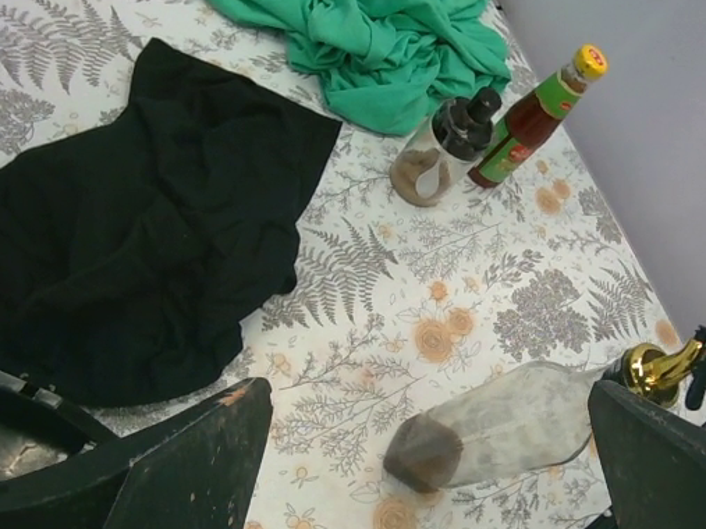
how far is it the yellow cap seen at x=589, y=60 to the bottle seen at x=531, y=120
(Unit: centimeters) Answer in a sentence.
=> The yellow cap seen at x=589, y=60 and the bottle seen at x=531, y=120 sit about 8.0 centimeters from each other.
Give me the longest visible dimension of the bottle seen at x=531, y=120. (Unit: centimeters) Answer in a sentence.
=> The longest measurement of the bottle seen at x=531, y=120 is around 18.9 centimeters.
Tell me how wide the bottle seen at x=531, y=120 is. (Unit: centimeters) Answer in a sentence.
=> To fit around the bottle seen at x=531, y=120, the fingers should spread 4.6 centimeters.
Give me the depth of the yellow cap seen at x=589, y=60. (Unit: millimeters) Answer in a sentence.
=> The yellow cap seen at x=589, y=60 has a depth from the camera of 499 millimeters.
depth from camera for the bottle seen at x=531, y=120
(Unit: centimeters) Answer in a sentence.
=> In camera coordinates, the bottle seen at x=531, y=120 has a depth of 55.7 centimeters.
